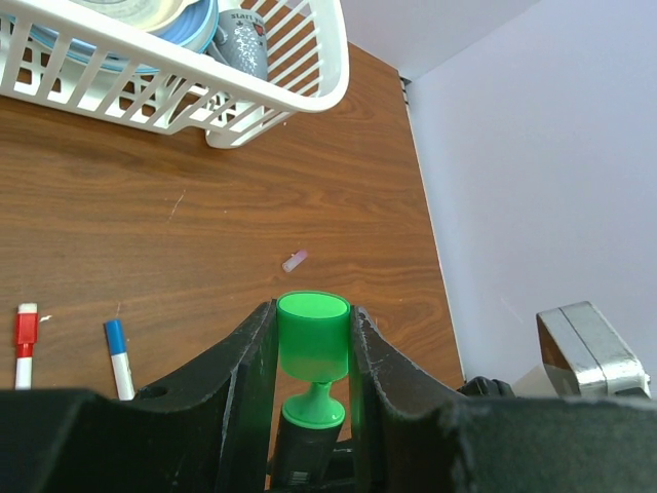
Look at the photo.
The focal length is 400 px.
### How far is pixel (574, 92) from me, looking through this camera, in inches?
~27.0 inches

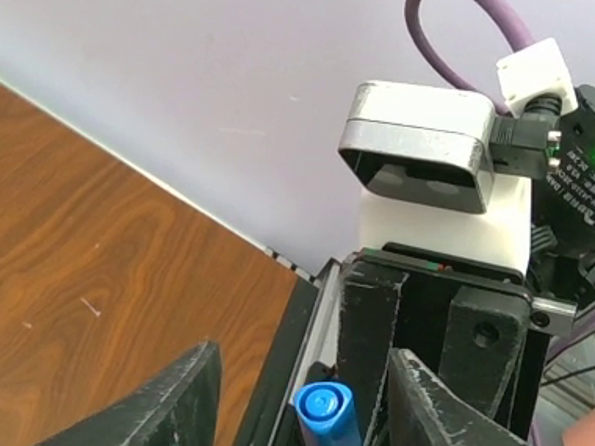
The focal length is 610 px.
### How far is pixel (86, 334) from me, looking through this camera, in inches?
~21.8 inches

